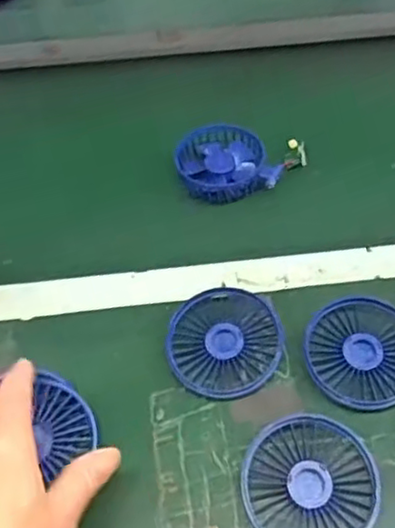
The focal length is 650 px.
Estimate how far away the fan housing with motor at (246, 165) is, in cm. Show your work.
Edge pixels: (183, 184), (303, 144)
Actual span ≈ 12.9 cm
Span in the image = sqrt((303 - 183)^2 + (184 - 144)^2) = 126 px
Depth = focal length * actual span / span in the image = 650 * 12.9 / 126 = 66.5 cm
